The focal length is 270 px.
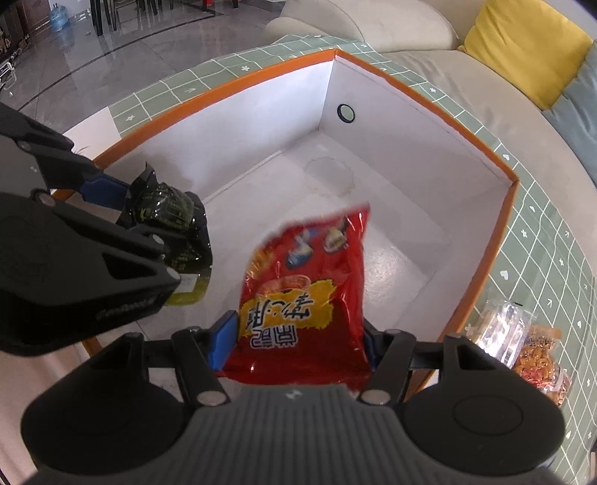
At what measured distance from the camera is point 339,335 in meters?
0.111

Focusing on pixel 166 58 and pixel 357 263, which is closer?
pixel 357 263

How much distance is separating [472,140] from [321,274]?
18.6cm

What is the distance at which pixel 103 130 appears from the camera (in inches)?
12.07

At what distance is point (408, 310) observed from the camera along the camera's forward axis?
9.28 inches

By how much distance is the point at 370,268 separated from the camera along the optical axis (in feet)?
0.834

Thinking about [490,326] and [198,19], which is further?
[198,19]

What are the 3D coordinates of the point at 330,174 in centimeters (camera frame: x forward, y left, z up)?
(29.6, -3.9, 8.4)

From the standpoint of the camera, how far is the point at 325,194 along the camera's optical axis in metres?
0.284

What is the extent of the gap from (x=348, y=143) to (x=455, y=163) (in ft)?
0.431

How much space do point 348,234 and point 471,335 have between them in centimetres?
18.6

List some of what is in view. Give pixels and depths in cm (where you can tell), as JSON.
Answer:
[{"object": "green checked cloth", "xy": [552, 239]}, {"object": "red snack bag", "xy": [310, 283], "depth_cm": 13.2}]

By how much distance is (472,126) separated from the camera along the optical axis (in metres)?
0.401

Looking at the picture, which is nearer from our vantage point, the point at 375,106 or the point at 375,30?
the point at 375,106

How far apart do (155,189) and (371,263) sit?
0.638 ft

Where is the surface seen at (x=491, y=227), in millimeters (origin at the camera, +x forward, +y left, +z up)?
(170, -147, 18)

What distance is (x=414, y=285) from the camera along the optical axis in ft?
0.820

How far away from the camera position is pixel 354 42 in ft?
1.578
